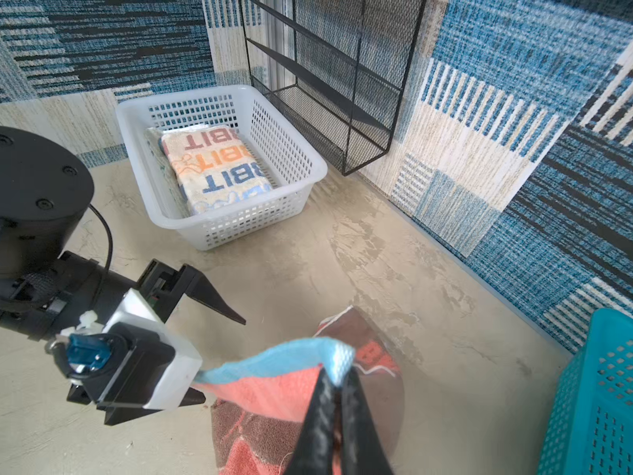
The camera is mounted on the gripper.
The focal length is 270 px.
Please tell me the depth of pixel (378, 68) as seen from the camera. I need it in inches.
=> 19.3 inches
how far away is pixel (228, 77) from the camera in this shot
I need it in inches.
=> 26.9 inches
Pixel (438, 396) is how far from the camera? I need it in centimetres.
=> 33.6 centimetres
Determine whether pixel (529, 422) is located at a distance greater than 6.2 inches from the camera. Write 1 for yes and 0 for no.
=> 1
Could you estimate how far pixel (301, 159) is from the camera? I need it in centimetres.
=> 49.2 centimetres
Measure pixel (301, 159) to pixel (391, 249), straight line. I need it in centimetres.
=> 22.5 centimetres
